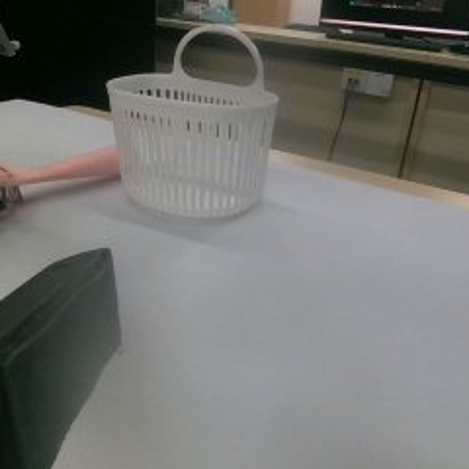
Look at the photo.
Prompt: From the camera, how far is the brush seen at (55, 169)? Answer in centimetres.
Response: 35.2

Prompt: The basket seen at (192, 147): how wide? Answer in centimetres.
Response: 12.8

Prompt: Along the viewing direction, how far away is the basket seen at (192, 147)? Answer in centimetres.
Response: 30.9

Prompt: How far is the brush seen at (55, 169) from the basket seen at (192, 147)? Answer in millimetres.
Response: 131

